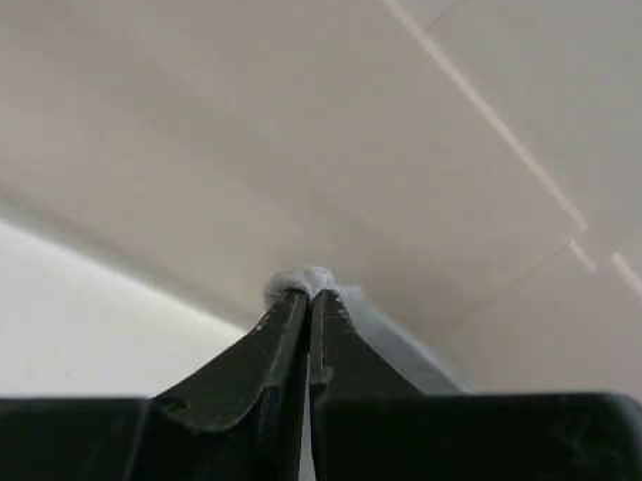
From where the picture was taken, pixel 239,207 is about 83.4cm away.
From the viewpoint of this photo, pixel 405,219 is 91.7cm away.
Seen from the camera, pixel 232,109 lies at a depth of 72.0cm.
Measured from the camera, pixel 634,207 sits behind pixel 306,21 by 30.2cm.
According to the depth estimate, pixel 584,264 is 99.1cm from the camera.
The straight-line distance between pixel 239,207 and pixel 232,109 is 16.6cm.
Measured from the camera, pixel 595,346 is 93.5cm away.
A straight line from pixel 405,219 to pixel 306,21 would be 37.6cm long.
